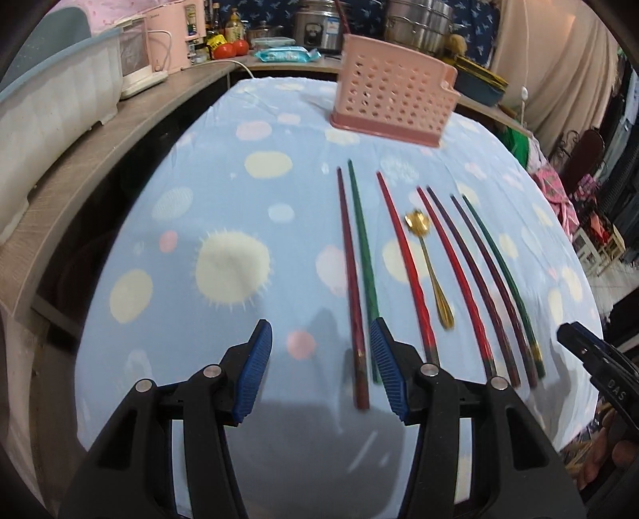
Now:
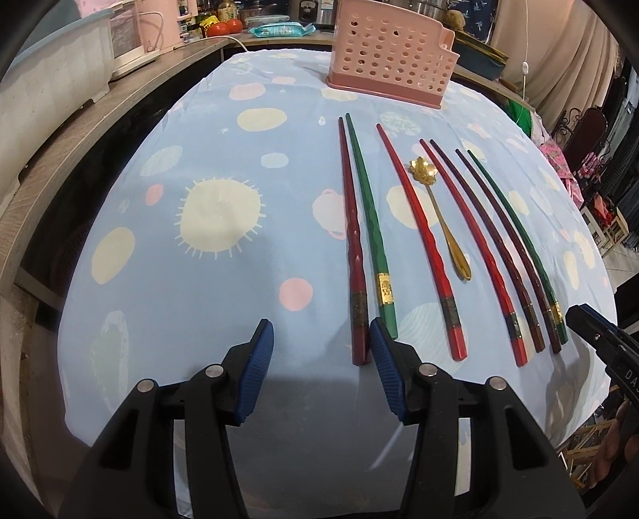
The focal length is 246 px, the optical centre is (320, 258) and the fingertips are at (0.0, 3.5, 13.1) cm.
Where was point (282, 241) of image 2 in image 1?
[289, 296]
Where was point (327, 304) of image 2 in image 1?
[328, 355]
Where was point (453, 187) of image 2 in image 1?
[445, 237]
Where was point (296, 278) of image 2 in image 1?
[301, 332]
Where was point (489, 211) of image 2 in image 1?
[477, 259]
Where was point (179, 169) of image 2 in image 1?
[192, 217]
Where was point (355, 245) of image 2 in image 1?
[354, 303]
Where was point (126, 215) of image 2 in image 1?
[141, 258]
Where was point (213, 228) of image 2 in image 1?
[226, 281]
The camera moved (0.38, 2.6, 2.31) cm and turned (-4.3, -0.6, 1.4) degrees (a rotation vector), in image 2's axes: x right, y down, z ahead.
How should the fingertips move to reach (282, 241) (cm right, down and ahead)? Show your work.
In image 1: (289, 296)
Lens distortion: small
Corrected for the turn = (289, 296) rotated by (4.3, 0.6, -1.4) degrees = (293, 278)
Disparity in y = 278 - 241 = 37 px
Pixels from centre = 278 - 258 = 20 px
Depth = (focal length * move down - pixels from centre * move ahead) / disparity = (246 * 2.6 - 20 * 2.31) / 37 = (639.6 - 46.2) / 37 = 593.4 / 37 = 16.0 cm
Right of the camera = (x - centre x) * depth / focal length = (282 - 320) * 16.0 / 246 = -2.5 cm
Down from the camera = (y - centre y) * depth / focal length = (241 - 258) * 16.0 / 246 = -1.1 cm
Offset = (right, down, depth) - fingertips = (-2.5, -1.1, 16.0) - (0.0, 3.5, 13.1) = (-2.5, -4.6, 2.9) cm
Would closing now pinch that exact spot? no
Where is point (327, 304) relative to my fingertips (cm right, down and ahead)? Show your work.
In image 1: (328, 355)
Lens distortion: too large to triangulate
Depth by eye ~ 13.5 cm
Right of the camera = (x - centre x) * depth / focal length = (327 - 320) * 13.5 / 246 = 0.4 cm
Down from the camera = (y - centre y) * depth / focal length = (304 - 258) * 13.5 / 246 = 2.5 cm
Offset = (right, down, depth) - fingertips = (0.4, 2.5, 13.5) - (0.0, 3.5, 13.1) = (0.4, -1.0, 0.4) cm
Would closing now pinch that exact spot? maybe
